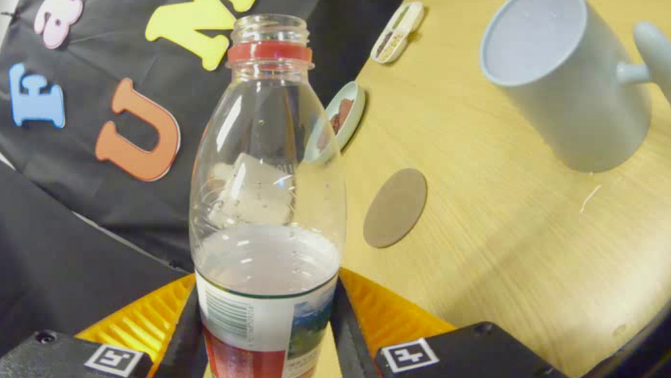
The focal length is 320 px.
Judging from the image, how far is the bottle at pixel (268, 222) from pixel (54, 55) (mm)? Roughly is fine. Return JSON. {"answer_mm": 1276}
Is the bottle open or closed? Open, with no cap on
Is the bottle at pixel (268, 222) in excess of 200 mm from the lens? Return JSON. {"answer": false}
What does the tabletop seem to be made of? It seems to be made of light-coloured wood.
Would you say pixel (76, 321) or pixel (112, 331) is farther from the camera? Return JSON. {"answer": "pixel (76, 321)"}
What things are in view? Bottle, mug, brown disc, small dishes, colourful letters, black cloth, table, gripper fingers
